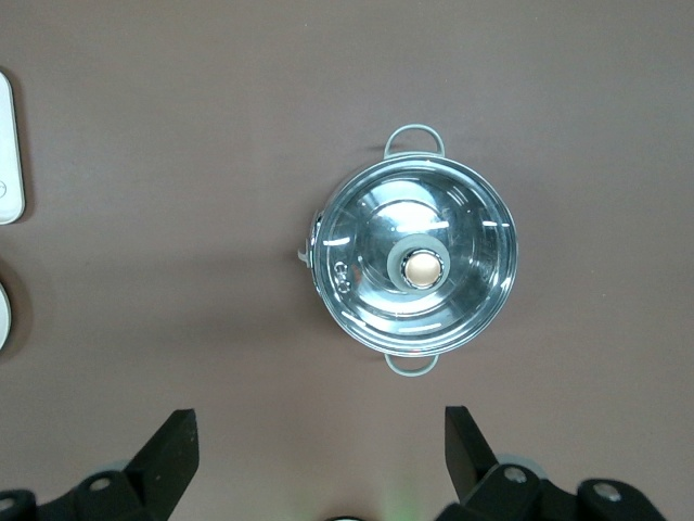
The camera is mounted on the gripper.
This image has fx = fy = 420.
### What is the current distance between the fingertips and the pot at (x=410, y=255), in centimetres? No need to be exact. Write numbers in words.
thirty centimetres

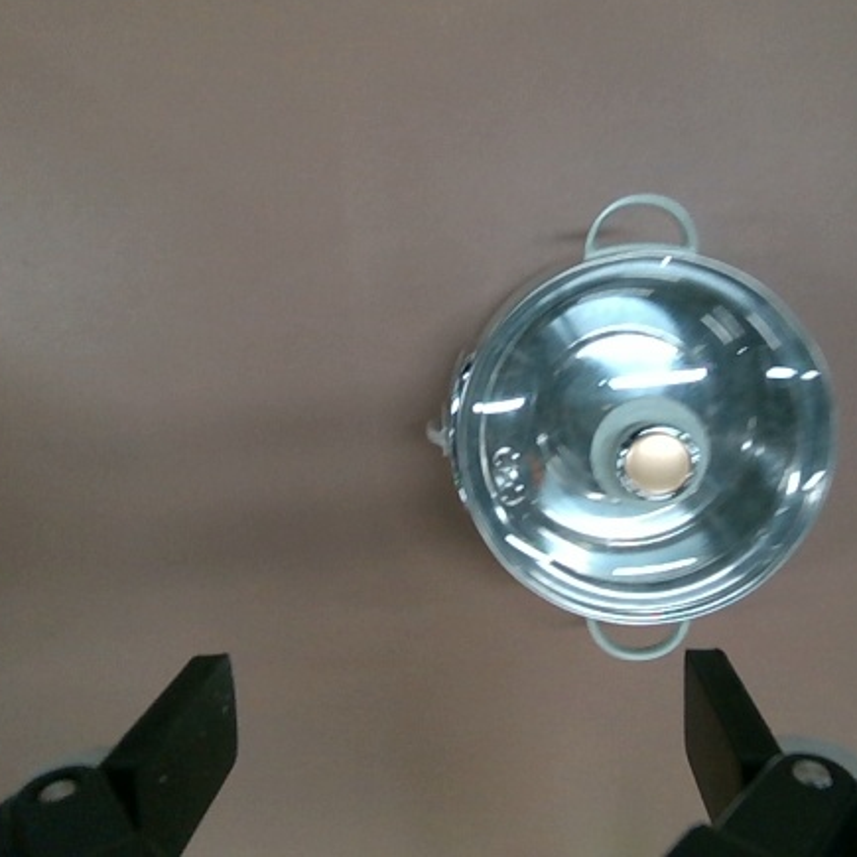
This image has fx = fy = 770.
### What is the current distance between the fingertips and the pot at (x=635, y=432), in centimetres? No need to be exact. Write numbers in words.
twenty-nine centimetres

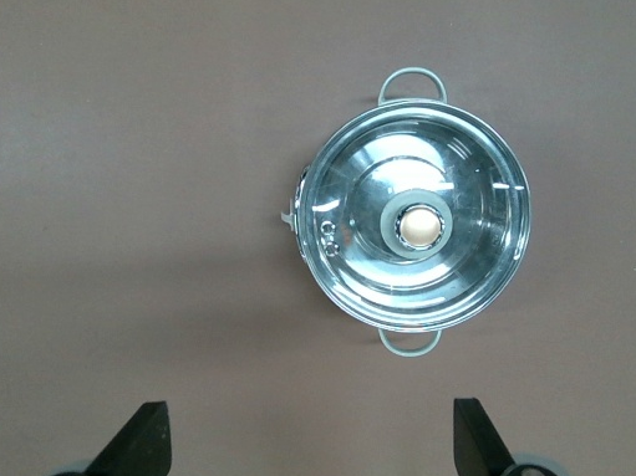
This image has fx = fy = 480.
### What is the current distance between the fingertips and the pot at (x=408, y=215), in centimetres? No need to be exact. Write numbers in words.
thirty-one centimetres

